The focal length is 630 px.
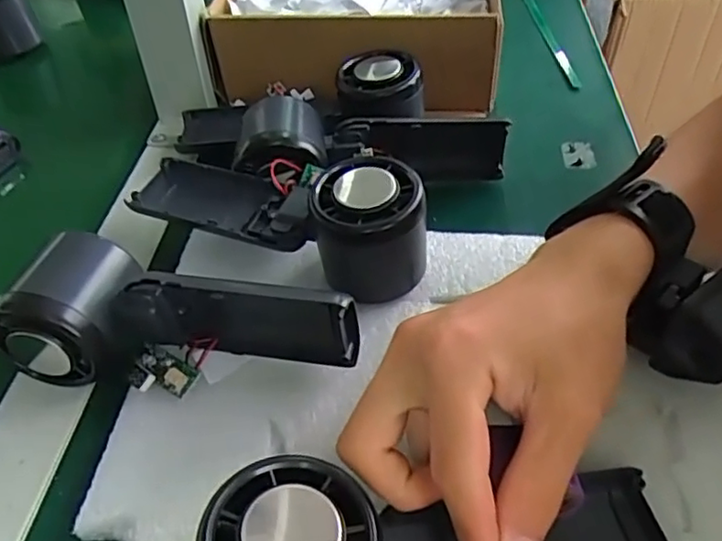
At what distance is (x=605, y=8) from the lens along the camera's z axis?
794mm

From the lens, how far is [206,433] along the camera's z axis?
0.277 meters

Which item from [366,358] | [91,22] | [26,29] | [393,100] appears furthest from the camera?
[91,22]

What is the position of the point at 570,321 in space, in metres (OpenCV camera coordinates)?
(0.072, 0.018, 0.218)

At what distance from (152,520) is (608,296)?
0.195 m

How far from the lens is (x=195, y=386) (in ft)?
0.948

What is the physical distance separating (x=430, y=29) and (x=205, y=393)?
0.884ft

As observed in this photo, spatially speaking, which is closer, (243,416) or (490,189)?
(243,416)

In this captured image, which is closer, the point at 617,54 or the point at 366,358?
the point at 366,358

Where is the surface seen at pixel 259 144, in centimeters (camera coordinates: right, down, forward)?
(-5.7, -7.0, 35.1)

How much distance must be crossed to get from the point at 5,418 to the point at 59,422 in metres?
0.026

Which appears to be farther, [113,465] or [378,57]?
[378,57]

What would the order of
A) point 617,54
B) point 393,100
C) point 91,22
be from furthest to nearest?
point 617,54, point 91,22, point 393,100

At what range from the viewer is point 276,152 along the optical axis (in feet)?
1.152

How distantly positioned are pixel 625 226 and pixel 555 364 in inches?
3.37

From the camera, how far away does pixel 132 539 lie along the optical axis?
0.800 feet

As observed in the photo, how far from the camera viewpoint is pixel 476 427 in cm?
20.3

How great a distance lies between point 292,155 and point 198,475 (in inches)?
7.01

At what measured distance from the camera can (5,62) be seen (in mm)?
566

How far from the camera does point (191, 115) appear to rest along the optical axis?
430 mm

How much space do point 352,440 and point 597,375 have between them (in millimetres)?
85

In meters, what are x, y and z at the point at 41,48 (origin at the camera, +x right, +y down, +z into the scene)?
(-0.285, -0.198, 0.563)

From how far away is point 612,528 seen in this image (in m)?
0.237
